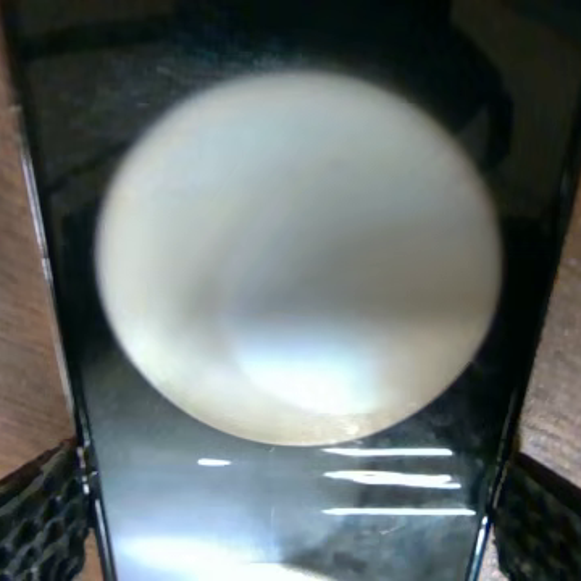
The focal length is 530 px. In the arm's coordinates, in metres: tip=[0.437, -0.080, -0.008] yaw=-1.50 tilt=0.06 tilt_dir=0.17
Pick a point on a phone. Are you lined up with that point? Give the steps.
Phone: at (217, 502)
Going straight down, the gripper lands at: (298, 477)
Offset right in the image ≈ -0.014 m
Offset up in the image ≈ -0.003 m
Image right, in the arm's axes = (cos(yaw), sin(yaw)) = (cos(-1.50), sin(-1.50)) = (0.071, -0.997)
Image up, in the arm's axes = (-sin(yaw), cos(yaw)) = (0.997, 0.071)
Move = offset right * image right + offset up * image up = -0.014 * (0.071, -0.997) + (-0.003) * (0.997, 0.071) = (-0.004, 0.014) m
Goal = tip + move = (0.437, -0.080) + (-0.004, 0.014) = (0.433, -0.066) m
Distance to move = sqrt((-0.004)^2 + 0.014^2) = 0.015 m
Lined up (within 0.02 m)? 0.015 < 0.02, so yes
